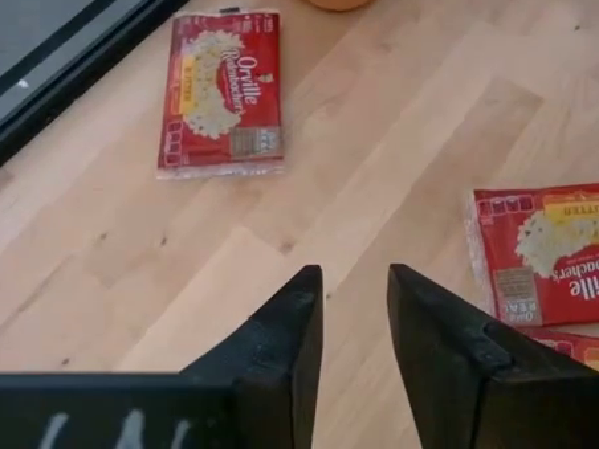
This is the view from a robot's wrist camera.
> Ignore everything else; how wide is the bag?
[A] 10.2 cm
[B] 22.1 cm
[A]
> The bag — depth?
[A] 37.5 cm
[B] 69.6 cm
[A]
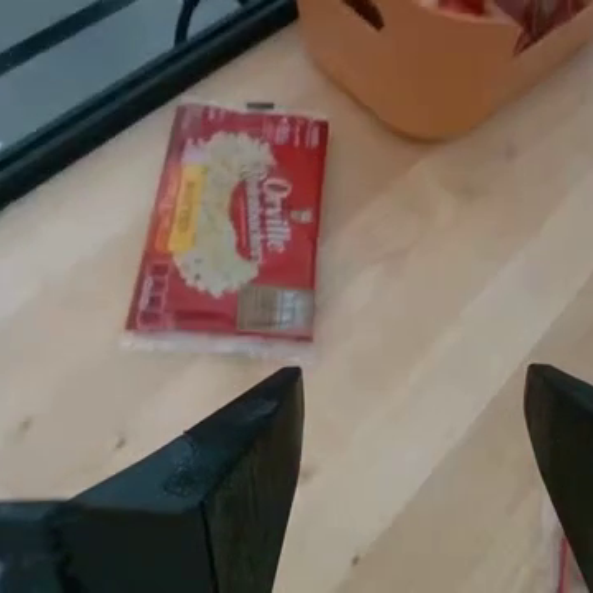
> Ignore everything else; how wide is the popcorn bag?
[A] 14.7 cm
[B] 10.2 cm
[B]
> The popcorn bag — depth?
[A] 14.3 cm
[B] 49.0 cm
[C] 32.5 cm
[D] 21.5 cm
[C]
